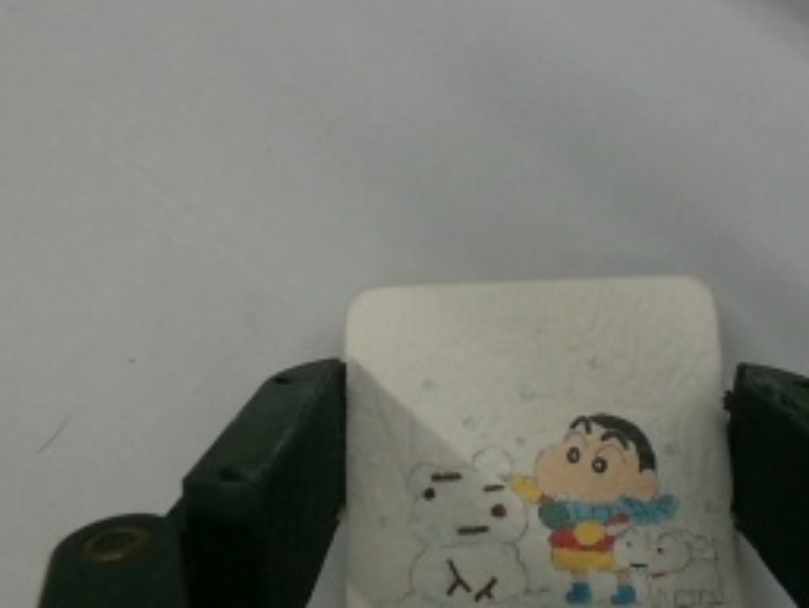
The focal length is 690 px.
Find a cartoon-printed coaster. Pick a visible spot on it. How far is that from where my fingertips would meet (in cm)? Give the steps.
Where the fingertips would meet: pixel (530, 417), depth ≈ 11.2 cm
Cartoon-printed coaster: pixel (539, 524), depth ≈ 9.1 cm
Forward = object depth - fingertip depth = 9.1 - 11.2 = -2.1 cm
Right of the fingertips ≈ 0.0 cm
Down from the fingertips ≈ 1.3 cm
Straight-line distance = sqrt(forward^2 + right^2 + down^2) = sqrt((-2.1)^2 + 0.0^2 + 1.3^2) = 2.5 cm
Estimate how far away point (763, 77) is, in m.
0.131
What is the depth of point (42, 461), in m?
0.124
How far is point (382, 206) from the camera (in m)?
0.130
